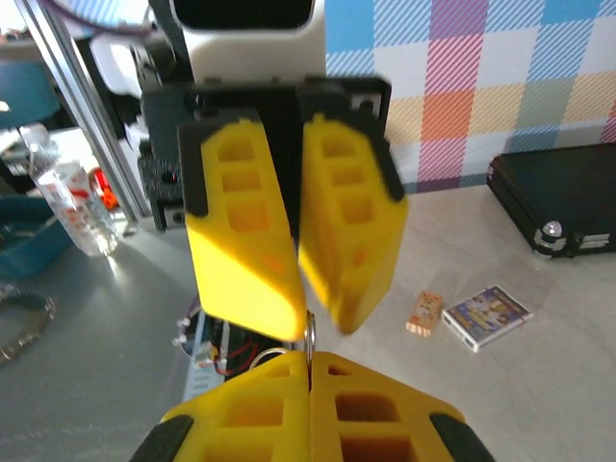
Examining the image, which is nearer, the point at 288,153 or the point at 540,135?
the point at 288,153

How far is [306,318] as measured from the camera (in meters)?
0.089

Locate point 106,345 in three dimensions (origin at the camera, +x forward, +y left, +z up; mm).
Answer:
(512, 269, -154)

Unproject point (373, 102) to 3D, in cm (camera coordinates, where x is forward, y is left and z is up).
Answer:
(15.8, -2.9, 5.4)

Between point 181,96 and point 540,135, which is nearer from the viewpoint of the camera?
point 181,96

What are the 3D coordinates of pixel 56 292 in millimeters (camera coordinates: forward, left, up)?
(604, 398, -96)

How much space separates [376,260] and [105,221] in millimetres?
667

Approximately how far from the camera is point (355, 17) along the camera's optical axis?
1.851 ft

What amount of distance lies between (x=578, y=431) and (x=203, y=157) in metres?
0.448

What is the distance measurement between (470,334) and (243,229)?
0.420 m

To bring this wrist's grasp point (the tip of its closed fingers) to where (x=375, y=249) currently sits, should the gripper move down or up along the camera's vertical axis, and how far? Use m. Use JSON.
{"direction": "up", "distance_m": 0.031}

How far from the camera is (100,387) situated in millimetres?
463

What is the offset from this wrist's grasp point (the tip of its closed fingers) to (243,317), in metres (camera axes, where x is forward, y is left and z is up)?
(0.006, 0.017, 0.013)

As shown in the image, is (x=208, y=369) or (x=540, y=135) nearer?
(x=208, y=369)

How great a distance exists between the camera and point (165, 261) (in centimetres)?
63.6

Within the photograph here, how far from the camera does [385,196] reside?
0.352 ft

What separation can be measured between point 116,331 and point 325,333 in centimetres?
29.4

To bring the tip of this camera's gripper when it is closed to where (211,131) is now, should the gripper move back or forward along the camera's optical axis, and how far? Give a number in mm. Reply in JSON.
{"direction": "forward", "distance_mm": 22}

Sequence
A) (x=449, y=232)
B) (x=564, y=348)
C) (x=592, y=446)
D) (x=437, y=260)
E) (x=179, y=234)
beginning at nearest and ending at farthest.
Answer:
(x=592, y=446)
(x=564, y=348)
(x=437, y=260)
(x=449, y=232)
(x=179, y=234)

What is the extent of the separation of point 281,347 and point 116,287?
0.992ft

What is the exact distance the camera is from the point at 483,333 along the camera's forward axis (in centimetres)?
44.1

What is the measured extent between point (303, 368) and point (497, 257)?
55.2cm

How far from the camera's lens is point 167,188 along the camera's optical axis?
0.478ft

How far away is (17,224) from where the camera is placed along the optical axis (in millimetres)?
761

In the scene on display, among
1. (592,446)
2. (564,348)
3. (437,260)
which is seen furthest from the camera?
(437,260)

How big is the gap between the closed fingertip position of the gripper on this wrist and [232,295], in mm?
28

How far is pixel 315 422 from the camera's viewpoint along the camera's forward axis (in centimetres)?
6.1
